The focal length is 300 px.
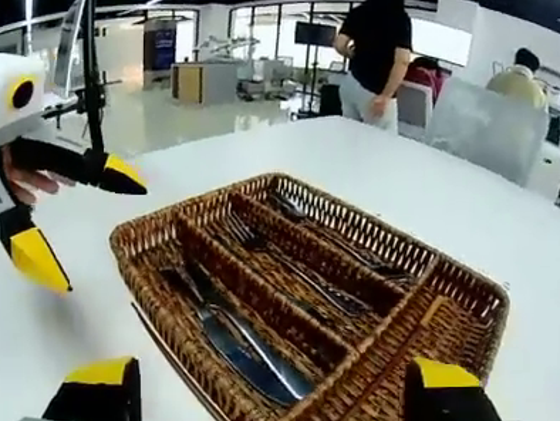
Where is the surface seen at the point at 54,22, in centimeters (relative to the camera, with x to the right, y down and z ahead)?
(-385.6, -341.0, 335.3)

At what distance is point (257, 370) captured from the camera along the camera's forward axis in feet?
0.70

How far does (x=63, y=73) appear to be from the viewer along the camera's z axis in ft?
1.58

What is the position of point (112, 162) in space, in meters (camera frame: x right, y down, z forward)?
(-0.149, -0.045, 0.239)

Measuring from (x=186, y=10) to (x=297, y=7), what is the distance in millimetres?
2211

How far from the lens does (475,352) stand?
0.22m

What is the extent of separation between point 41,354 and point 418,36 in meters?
3.10

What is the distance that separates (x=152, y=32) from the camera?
15.560 ft

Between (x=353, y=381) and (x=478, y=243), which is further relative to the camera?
(x=478, y=243)

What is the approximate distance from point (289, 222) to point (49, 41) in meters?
5.83

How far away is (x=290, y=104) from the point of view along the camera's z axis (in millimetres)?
4829

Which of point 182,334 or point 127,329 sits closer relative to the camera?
point 182,334

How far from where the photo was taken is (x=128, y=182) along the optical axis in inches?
9.57

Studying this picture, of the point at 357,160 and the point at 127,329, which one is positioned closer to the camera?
the point at 127,329

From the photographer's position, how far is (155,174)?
0.54m

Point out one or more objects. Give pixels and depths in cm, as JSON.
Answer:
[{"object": "brown wicker cutlery basket", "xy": [162, 229], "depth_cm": 33.2}]

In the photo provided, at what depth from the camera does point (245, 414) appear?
0.495 feet

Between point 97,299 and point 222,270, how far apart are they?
0.457ft
